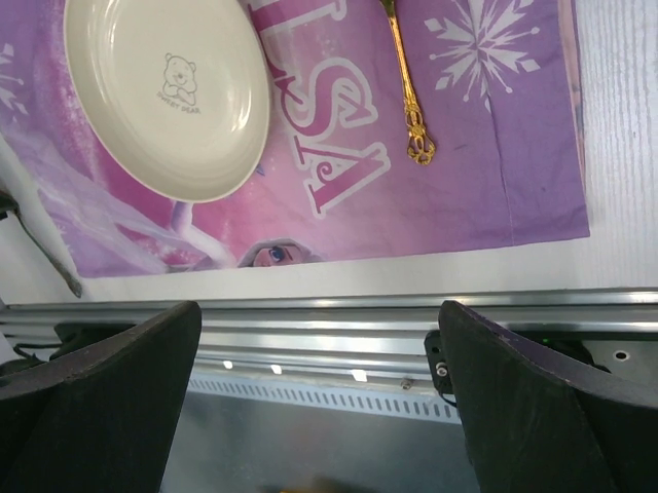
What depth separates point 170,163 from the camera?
382 millimetres

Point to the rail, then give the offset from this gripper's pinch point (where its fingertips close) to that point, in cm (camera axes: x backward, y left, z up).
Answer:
(329, 329), offset (-27.3, -0.4, -6.3)

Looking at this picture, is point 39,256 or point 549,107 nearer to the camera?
point 549,107

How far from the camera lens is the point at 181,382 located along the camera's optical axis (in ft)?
0.425

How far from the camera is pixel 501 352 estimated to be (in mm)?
99

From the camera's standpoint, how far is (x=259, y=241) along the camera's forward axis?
15.49 inches

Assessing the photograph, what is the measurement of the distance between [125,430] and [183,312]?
0.043 metres

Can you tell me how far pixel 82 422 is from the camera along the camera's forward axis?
0.077 metres

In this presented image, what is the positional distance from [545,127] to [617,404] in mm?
239

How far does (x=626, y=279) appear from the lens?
0.284 metres

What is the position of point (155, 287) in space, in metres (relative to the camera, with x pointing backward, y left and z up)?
(-0.499, 0.215, -0.046)

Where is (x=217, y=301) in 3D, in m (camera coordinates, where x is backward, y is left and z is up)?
(-0.470, 0.130, -0.060)

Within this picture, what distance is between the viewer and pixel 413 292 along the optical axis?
35.8 centimetres

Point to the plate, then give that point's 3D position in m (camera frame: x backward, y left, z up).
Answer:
(165,92), at (-0.348, 0.143, 0.137)

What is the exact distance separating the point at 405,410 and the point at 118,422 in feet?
1.273

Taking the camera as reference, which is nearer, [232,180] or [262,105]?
[262,105]

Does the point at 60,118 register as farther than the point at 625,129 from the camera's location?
Yes

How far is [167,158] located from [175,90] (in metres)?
0.066

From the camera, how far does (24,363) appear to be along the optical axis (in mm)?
541
